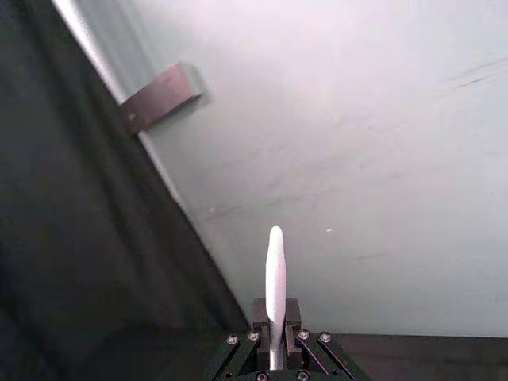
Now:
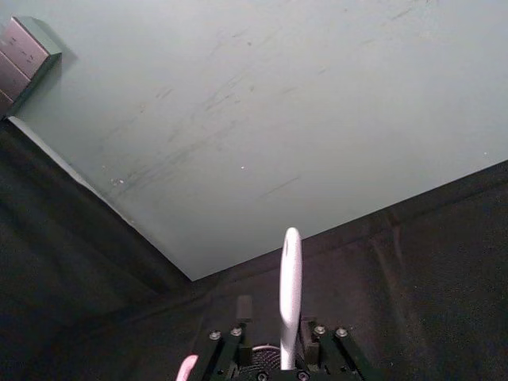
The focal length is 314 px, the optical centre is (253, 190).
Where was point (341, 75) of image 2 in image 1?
[455, 175]
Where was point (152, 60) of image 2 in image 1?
[276, 119]
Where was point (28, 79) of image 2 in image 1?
[168, 110]
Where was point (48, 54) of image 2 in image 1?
[192, 94]
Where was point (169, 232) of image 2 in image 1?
[239, 265]
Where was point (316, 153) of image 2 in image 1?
[406, 238]
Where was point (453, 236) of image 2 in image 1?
out of view
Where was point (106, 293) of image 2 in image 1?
[170, 304]
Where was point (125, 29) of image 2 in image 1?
[262, 89]
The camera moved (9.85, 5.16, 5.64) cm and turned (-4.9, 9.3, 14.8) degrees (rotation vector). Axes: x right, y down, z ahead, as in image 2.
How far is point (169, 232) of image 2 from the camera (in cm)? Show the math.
In image 1: (239, 265)
Lens distortion: small
Corrected for the turn = (239, 265) rotated by (4.9, -9.3, -14.8) degrees = (205, 246)
Disparity in x = 205 - 169 = 36 px
Pixels from centre = 205 - 253 = -48 px
Depth = (focal length * move right - pixels from centre * move ahead) / disparity = (314 * 9.85 - (-48) * 5.64) / 36 = (3092.9 - (-270.72)) / 36 = 3363.62 / 36 = 93.4 cm
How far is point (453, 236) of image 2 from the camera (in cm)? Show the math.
In image 1: out of view, so can't triangulate
Estimated depth: about 30.5 cm
